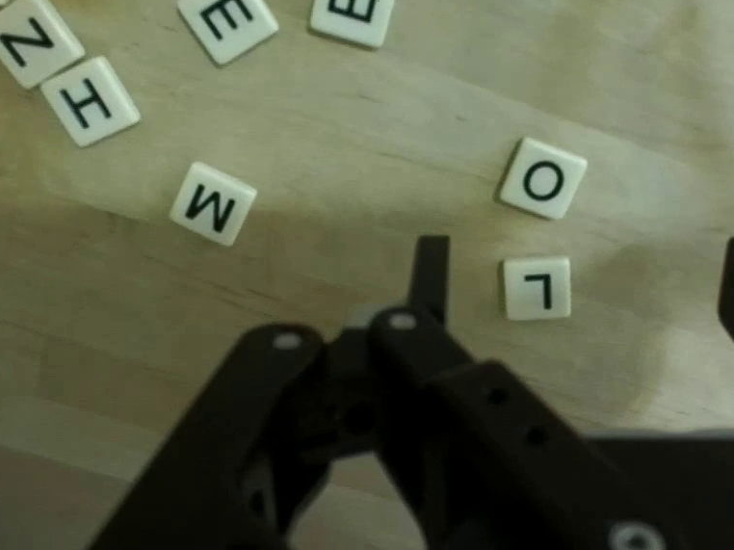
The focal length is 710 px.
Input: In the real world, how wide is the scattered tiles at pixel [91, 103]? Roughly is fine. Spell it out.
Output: Two centimetres
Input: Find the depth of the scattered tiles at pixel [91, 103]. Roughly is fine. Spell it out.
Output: Eighteen centimetres
